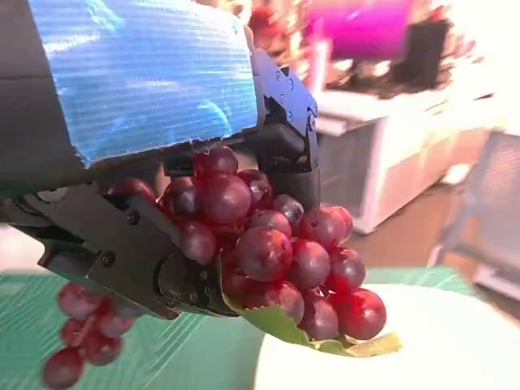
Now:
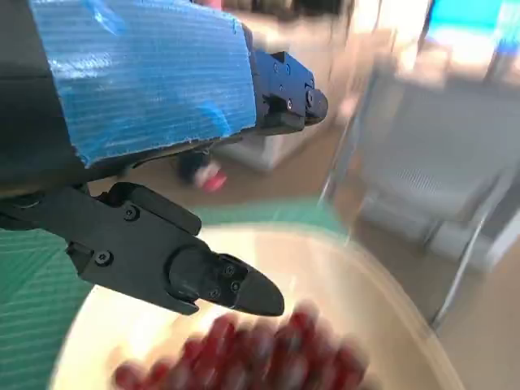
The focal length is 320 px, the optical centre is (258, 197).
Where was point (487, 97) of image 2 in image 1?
out of view
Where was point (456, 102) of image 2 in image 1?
out of view
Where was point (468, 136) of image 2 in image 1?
out of view
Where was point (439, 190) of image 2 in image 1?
out of view
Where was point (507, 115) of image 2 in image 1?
out of view
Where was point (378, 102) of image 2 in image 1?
[495, 168]
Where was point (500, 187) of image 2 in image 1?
out of view
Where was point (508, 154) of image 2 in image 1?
out of view
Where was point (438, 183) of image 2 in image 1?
out of view
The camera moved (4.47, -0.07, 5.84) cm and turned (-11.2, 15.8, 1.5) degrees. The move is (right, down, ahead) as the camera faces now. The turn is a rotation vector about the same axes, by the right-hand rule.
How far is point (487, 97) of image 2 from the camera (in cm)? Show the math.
Same point in image 1: out of view, so can't triangulate
Depth by eye ≈ 77.9 cm
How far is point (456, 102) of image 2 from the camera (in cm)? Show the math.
Same point in image 1: out of view, so can't triangulate
Depth by eye ≈ 82.1 cm
